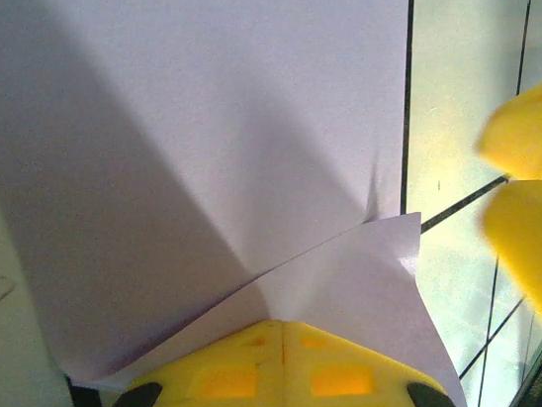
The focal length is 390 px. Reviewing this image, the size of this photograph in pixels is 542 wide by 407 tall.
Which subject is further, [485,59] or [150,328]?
[485,59]

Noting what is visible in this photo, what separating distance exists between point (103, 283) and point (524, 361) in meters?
0.35

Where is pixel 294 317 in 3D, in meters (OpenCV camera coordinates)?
(0.006, 0.028, 0.096)

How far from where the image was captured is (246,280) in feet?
0.28

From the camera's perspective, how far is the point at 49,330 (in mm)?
60

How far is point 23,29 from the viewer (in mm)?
50

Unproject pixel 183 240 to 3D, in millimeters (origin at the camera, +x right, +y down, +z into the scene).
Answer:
(-16, 7, 73)

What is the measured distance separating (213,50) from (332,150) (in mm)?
40

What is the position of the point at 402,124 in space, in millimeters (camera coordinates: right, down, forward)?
(39, -24, 116)

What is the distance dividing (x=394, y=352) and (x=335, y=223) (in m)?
0.05

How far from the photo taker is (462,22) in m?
0.13

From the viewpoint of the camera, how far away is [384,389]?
0.06 meters

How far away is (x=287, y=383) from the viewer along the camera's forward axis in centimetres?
6.4

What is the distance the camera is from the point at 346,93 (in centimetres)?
9.6

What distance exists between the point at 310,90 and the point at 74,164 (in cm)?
5.2

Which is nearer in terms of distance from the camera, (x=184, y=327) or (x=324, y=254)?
(x=184, y=327)

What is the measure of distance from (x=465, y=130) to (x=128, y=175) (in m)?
0.13

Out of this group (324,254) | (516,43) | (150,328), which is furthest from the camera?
(516,43)

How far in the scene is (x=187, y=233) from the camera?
7.3cm

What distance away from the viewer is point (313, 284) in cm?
9.9

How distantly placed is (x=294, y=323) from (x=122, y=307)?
3.9cm

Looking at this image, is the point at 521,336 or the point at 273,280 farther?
the point at 521,336

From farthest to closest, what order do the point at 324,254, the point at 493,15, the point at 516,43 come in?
the point at 516,43
the point at 493,15
the point at 324,254
